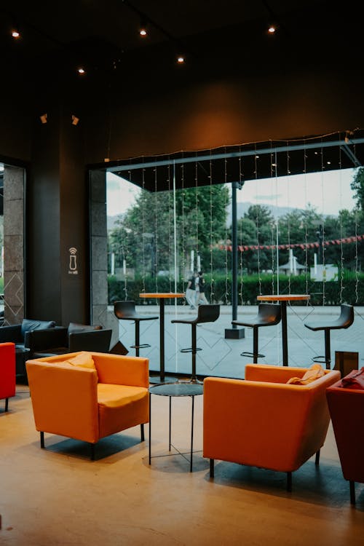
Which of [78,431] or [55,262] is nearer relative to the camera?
[78,431]

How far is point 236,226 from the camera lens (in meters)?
7.23

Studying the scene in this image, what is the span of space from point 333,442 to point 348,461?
1421 millimetres

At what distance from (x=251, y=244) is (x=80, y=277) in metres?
2.96

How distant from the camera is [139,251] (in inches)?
314

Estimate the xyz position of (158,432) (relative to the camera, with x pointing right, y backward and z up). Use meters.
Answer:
(-0.23, -4.90, -1.53)

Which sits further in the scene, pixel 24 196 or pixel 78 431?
pixel 24 196

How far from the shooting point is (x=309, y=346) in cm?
682

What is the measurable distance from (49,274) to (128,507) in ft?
17.6

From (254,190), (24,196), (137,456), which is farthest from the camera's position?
(24,196)

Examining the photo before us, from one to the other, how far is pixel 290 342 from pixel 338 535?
409cm

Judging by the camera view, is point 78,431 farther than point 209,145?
No

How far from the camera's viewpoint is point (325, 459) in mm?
4188

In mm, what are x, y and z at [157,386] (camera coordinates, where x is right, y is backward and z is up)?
(-204, -4273, -952)

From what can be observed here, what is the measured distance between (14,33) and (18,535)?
235 inches

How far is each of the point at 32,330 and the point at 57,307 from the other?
0.99m

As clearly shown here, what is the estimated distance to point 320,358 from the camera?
6.64 m

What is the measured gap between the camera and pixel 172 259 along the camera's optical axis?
7.69 meters

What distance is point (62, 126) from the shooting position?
26.8 ft

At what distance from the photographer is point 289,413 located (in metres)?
3.46

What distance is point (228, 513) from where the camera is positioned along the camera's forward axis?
319cm

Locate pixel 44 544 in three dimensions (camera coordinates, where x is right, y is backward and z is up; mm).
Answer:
(-764, -2832, -1501)

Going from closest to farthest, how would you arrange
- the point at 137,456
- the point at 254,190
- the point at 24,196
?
the point at 137,456 < the point at 254,190 < the point at 24,196
